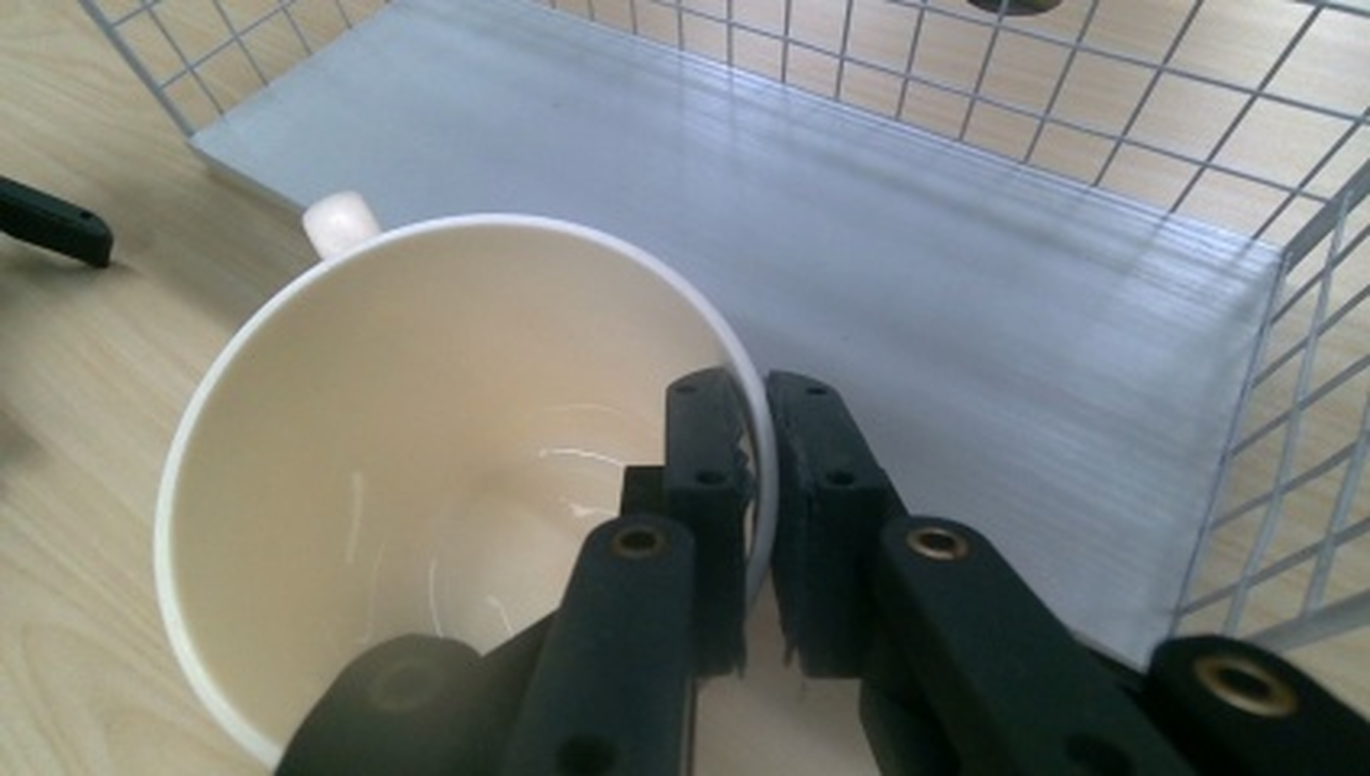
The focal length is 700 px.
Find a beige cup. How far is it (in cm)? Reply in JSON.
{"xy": [424, 412], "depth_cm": 16.8}
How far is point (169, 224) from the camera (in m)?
0.292
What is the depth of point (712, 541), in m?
0.079
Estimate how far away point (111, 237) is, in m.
0.277
